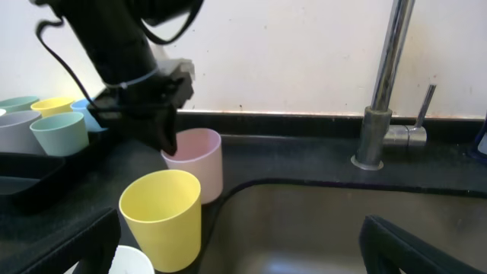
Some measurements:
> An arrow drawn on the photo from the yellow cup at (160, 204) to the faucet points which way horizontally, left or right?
Right
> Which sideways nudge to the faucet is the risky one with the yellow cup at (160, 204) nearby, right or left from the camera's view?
Left
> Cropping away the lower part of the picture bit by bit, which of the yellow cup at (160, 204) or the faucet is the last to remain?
The faucet
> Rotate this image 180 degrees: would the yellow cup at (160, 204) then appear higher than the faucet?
Yes
